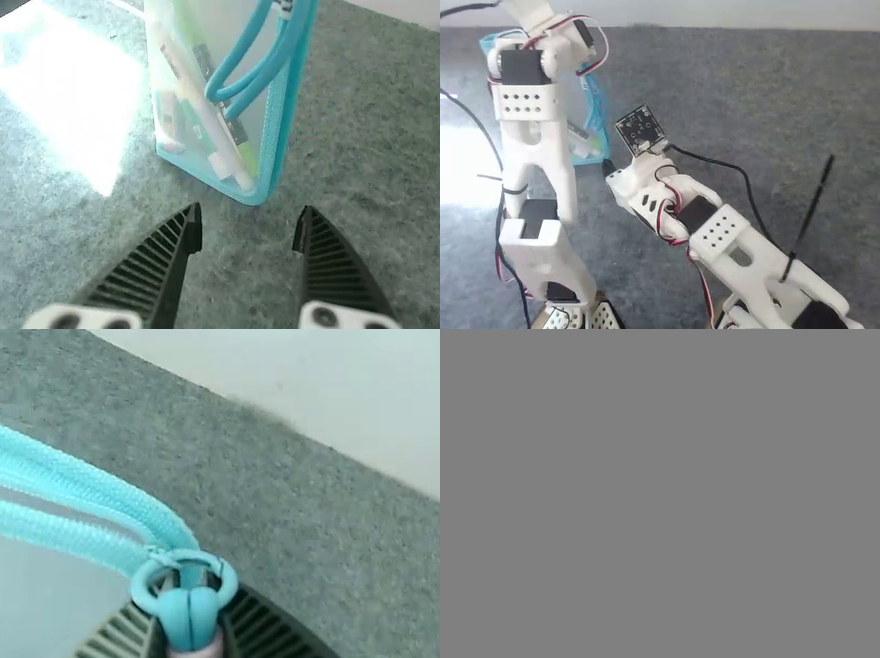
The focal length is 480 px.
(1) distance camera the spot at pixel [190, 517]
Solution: 13.4 inches
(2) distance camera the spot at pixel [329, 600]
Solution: 13.6 inches
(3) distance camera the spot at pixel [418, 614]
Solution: 14.2 inches
